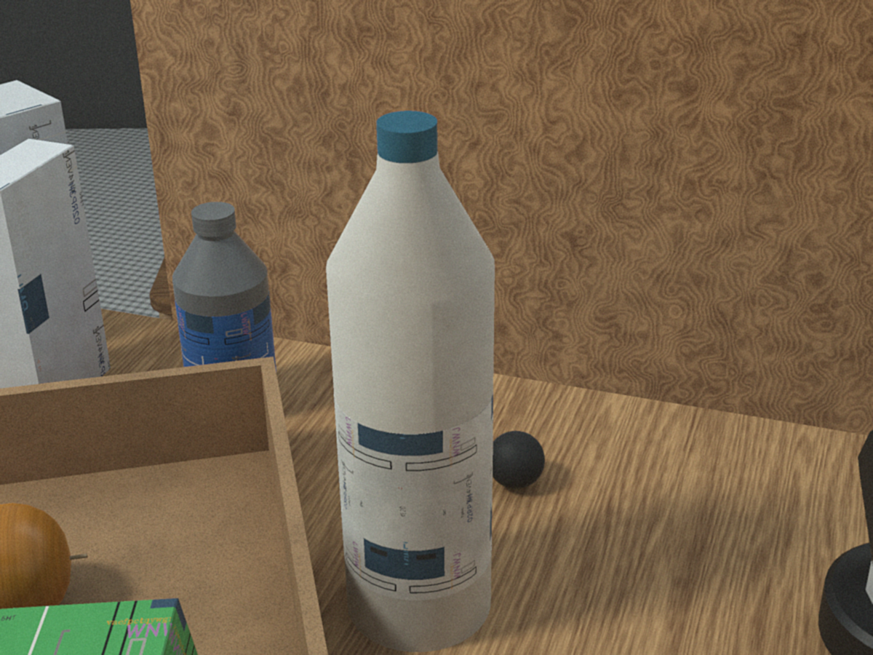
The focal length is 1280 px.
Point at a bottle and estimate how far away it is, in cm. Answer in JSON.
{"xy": [221, 293], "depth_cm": 88.9}
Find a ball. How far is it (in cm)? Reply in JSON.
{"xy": [517, 459], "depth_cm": 85.7}
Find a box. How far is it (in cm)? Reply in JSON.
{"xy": [46, 271], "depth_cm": 92.2}
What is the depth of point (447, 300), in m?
0.635
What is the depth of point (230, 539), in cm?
83.4
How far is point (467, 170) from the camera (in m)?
1.218
